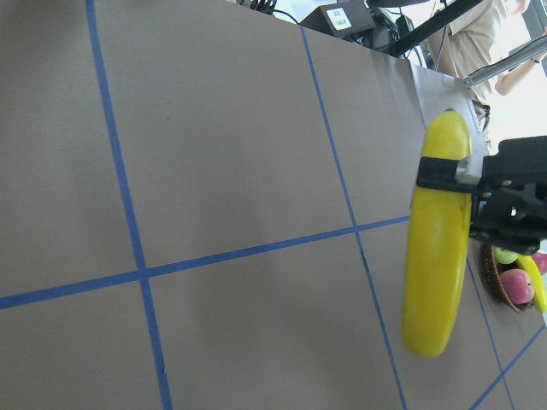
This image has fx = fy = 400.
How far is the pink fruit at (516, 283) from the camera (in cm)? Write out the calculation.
Actual size ≈ 8.3 cm
Endpoints: (510, 270), (526, 302)
Size in pixels = √((526 - 510)² + (302 - 270)²) = 36 px
Distance from the camera = focal length × actual size / size in pixels = 400 × 8.3 / 36 = 92.2 cm
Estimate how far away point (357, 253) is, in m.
0.683
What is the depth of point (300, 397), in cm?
52.1
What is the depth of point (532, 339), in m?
1.087
